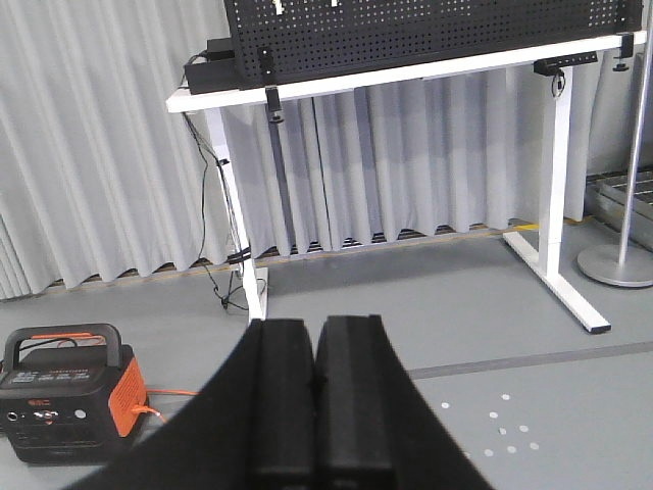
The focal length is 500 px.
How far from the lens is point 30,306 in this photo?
208.2 cm

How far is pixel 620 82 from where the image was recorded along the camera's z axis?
210.9 cm

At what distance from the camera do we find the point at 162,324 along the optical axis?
6.028 feet

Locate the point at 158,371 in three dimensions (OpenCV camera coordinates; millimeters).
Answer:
(-498, 469, 1597)

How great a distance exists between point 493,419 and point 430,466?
1349mm

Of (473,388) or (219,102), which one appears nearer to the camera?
(219,102)

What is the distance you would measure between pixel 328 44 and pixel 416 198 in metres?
1.043

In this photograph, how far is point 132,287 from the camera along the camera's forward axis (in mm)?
2127

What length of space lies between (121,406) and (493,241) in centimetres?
153.8

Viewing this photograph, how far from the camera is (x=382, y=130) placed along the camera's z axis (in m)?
1.957

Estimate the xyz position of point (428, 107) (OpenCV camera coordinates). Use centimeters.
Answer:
(43.3, -44.5, 195.3)

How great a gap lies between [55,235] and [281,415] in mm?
2244

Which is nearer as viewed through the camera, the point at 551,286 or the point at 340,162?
the point at 551,286

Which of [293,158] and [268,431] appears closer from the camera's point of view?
[268,431]

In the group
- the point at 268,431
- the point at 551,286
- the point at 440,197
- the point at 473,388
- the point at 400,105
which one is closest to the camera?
the point at 268,431

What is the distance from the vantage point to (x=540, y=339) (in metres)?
1.515

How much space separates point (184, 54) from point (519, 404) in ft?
5.243

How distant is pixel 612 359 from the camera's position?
140.3 centimetres

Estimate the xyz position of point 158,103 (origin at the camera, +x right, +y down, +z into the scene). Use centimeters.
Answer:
(-61.0, -46.1, 195.4)

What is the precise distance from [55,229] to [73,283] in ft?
0.806

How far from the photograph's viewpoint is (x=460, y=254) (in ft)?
6.700

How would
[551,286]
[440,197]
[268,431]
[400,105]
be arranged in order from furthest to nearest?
[440,197]
[400,105]
[551,286]
[268,431]

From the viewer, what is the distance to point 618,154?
227.3 centimetres
